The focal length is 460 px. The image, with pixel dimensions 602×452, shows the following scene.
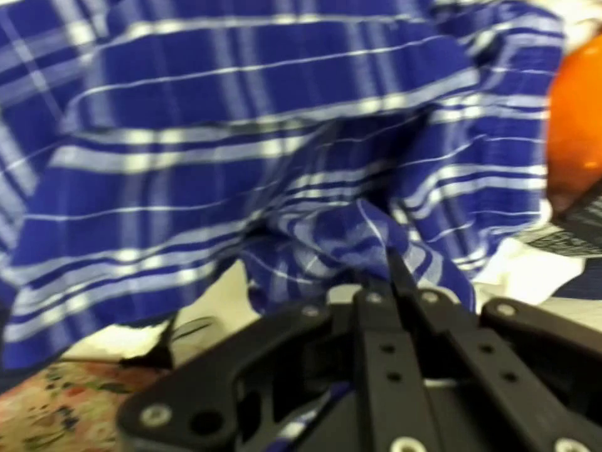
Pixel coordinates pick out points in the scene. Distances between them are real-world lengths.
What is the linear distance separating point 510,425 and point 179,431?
0.187 ft

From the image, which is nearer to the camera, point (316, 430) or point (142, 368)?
point (316, 430)

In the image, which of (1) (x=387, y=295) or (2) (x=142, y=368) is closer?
(1) (x=387, y=295)

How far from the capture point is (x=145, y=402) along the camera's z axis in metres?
0.087

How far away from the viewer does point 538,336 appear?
11.1cm

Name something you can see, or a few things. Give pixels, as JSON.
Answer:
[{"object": "cloth", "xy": [185, 150]}]

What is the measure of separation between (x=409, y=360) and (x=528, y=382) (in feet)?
0.071

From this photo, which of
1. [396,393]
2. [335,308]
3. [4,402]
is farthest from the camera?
[4,402]

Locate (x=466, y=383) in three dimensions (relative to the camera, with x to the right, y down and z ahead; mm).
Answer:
(33, 32, 94)

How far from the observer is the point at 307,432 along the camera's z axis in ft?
0.278

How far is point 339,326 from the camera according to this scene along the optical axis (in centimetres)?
12.4

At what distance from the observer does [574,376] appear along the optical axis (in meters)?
0.106

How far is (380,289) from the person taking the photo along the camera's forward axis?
135 mm

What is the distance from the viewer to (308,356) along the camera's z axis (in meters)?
0.120

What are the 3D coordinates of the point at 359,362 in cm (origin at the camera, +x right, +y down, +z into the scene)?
(1.2, 2.8, 9.6)

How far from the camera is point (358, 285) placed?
0.476 ft

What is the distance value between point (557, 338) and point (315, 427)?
63 millimetres

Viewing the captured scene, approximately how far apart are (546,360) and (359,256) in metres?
0.063
